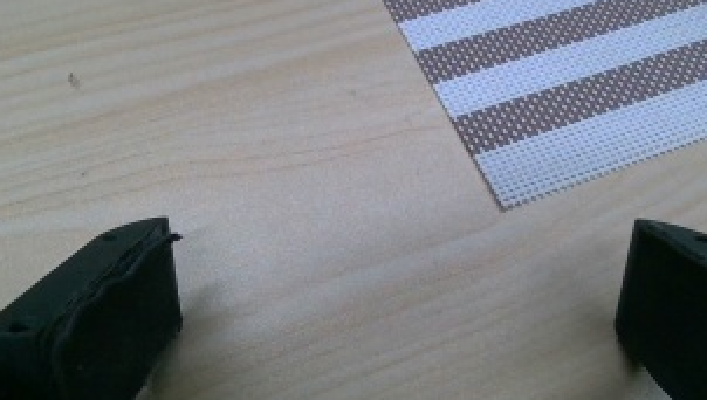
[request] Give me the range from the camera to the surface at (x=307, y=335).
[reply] ~9.7 cm
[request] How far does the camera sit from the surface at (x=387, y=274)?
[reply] ~10.3 cm
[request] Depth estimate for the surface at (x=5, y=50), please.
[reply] ~13.3 cm
